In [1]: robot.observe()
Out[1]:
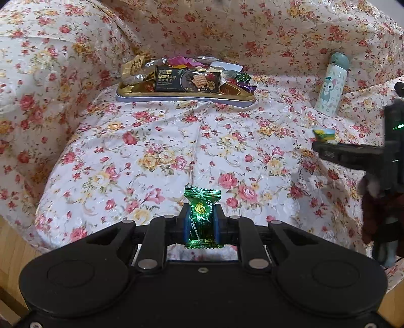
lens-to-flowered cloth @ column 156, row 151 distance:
293 millimeters.
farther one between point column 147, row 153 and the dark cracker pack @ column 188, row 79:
The dark cracker pack @ column 188, row 79.
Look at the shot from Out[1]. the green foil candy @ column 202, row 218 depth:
132 millimeters.
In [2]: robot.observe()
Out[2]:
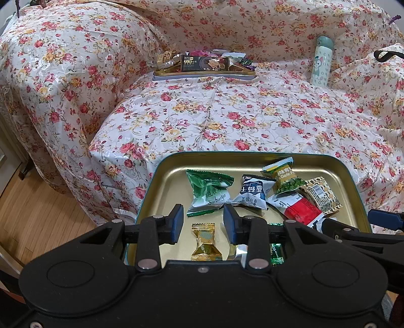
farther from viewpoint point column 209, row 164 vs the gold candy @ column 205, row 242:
Point column 209, row 164.
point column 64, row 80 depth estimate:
281 millimeters.
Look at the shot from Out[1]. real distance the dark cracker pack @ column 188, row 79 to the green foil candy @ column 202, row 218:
310 millimeters.
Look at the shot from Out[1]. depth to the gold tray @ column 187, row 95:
357 millimeters.
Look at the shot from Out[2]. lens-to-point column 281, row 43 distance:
528 millimeters.
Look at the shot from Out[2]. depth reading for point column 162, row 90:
472 millimeters.
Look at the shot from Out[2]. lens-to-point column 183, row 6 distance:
444 millimeters.
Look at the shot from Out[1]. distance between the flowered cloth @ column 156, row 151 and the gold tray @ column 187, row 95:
141 millimeters.
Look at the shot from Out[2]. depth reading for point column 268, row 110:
400 millimeters.
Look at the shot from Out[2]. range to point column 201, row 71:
484 millimeters.
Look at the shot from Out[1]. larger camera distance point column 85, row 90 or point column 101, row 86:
Point column 101, row 86.
